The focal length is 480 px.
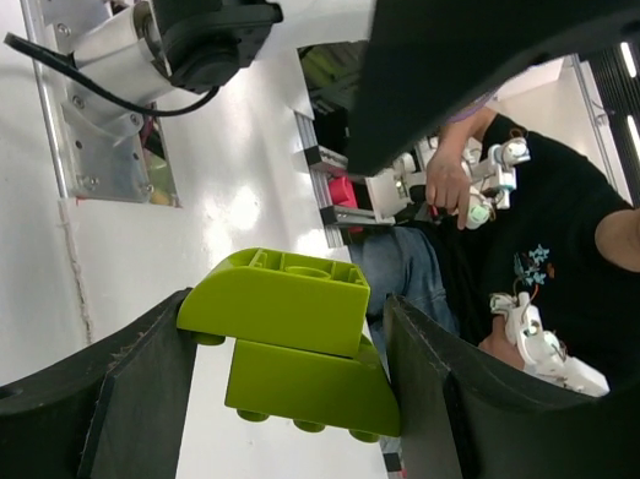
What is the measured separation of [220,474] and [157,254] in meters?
0.195

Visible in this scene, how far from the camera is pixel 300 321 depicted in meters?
0.121

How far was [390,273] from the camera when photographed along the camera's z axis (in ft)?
3.534

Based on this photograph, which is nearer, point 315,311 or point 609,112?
point 315,311

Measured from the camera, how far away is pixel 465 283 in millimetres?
1181

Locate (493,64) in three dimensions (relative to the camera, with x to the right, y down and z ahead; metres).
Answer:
(0.059, -0.060, 0.165)

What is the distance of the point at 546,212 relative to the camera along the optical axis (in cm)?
123.4

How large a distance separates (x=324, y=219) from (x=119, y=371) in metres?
0.730

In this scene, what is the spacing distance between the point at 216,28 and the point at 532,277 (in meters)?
1.159

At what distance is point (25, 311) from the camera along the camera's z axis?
0.290 metres

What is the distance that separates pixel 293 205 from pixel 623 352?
0.914 metres

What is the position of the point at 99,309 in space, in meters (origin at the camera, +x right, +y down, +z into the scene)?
(-0.156, 0.050, 0.338)

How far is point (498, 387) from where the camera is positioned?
0.244 ft

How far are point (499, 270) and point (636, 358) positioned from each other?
362mm

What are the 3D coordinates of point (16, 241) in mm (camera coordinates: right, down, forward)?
(-191, 2, 297)

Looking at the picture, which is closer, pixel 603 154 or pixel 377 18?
pixel 377 18

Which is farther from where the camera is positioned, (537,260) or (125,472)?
(537,260)

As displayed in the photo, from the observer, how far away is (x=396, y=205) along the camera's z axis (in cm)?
108.9

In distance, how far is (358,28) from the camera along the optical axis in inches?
14.19

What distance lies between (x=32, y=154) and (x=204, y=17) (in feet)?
0.498

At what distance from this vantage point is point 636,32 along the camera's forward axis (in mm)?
175

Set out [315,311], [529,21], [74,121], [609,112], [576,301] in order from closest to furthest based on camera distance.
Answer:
[315,311]
[529,21]
[74,121]
[576,301]
[609,112]

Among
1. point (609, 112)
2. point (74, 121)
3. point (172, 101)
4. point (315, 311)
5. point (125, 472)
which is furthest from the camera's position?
point (609, 112)
